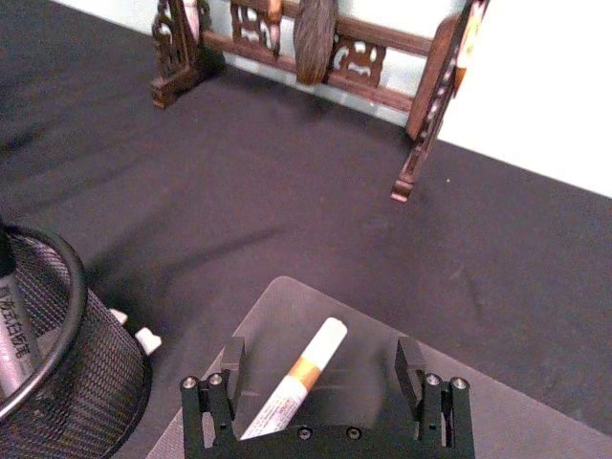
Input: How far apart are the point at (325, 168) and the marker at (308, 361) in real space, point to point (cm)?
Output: 17 centimetres
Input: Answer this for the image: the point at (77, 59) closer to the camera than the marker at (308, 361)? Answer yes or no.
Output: no
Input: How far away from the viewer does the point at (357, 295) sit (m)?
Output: 0.25 metres
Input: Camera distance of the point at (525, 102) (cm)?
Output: 30 centimetres
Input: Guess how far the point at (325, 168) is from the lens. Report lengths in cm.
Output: 33 centimetres
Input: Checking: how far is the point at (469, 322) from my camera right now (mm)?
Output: 239 millimetres
